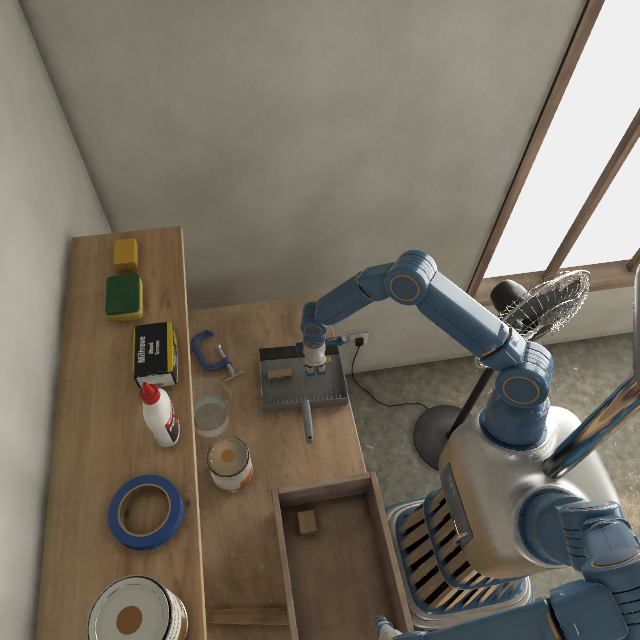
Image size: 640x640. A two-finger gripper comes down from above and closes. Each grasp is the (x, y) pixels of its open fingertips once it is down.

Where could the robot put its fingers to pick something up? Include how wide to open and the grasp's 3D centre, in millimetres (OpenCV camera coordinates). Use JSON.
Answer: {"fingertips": [[104, 301], [148, 298]], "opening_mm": 86, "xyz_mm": [-392, -40, 1115]}

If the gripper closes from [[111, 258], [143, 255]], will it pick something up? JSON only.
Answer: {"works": true}

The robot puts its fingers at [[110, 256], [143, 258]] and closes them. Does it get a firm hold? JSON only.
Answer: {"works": true}

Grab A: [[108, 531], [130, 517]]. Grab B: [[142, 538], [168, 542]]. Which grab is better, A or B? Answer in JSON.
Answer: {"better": "A", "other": "finger_hits_object"}

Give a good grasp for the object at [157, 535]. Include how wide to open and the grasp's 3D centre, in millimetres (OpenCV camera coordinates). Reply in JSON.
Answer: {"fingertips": [[160, 501], [180, 483]], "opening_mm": 42, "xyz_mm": [-246, 283, 902]}

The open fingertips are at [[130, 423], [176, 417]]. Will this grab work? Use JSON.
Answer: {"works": false, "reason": "misses"}

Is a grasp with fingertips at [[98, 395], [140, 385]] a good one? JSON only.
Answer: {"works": false, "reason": "misses"}

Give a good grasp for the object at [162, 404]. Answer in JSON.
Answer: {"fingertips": [[137, 403], [162, 385]]}

